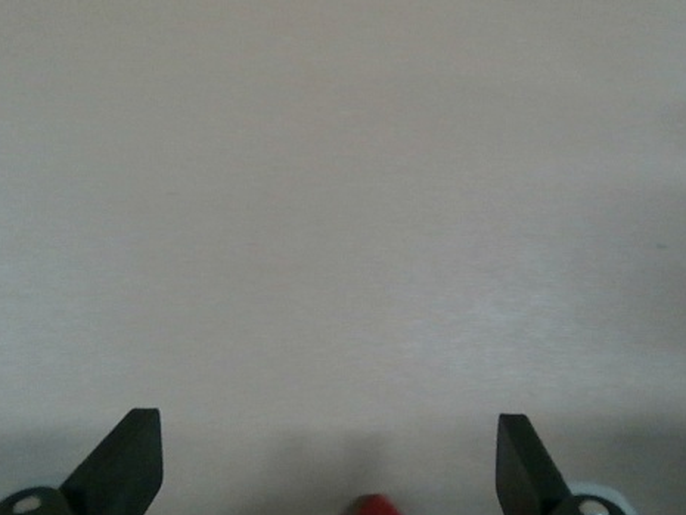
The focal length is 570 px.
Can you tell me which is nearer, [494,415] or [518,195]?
[494,415]

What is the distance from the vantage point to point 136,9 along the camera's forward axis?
25.5 centimetres

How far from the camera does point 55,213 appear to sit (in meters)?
0.23

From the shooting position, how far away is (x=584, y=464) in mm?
226

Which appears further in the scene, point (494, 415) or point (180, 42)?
point (180, 42)

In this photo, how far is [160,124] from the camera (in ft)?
0.80

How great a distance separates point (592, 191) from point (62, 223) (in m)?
0.23

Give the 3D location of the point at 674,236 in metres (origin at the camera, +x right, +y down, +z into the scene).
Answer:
(0.150, -0.009, 0.250)

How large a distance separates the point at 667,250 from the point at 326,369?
160mm

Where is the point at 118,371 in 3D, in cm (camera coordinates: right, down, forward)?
(-8.4, 4.3, 22.0)

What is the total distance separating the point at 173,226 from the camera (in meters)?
0.23

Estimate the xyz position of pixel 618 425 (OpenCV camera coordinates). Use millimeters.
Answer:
(112, 68, 230)

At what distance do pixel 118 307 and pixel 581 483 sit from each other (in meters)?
0.19

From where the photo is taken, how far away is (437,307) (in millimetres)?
235

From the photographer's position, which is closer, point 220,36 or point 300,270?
point 300,270

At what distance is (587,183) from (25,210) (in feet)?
0.78

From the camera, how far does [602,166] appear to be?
0.838ft

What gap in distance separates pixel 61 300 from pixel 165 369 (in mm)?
49

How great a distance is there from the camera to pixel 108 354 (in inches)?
8.72

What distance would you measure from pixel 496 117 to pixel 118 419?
20.1cm

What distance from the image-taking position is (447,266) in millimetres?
239
